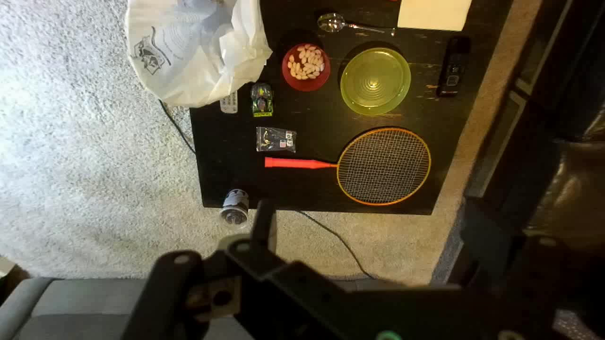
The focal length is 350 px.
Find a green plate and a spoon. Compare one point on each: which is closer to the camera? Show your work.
Green plate: at (375, 80), depth ≈ 92.7 cm
Spoon: at (332, 22), depth ≈ 84.0 cm
Compare the depths: 84.0 < 92.7
Closer to the camera: spoon
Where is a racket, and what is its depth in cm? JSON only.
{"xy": [384, 166], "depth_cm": 109.1}
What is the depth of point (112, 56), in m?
0.973
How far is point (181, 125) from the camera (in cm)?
110.7
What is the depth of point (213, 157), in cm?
106.3
